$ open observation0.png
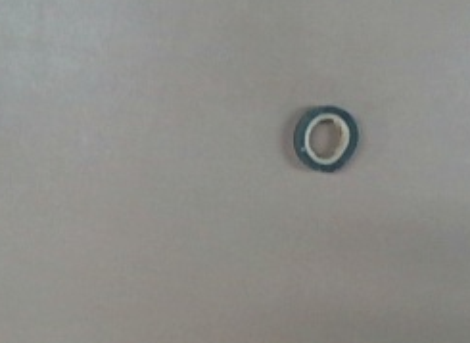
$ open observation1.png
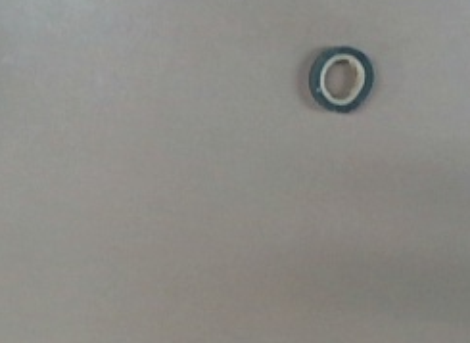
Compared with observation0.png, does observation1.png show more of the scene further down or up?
down
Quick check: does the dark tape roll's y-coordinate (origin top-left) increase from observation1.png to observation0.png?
yes
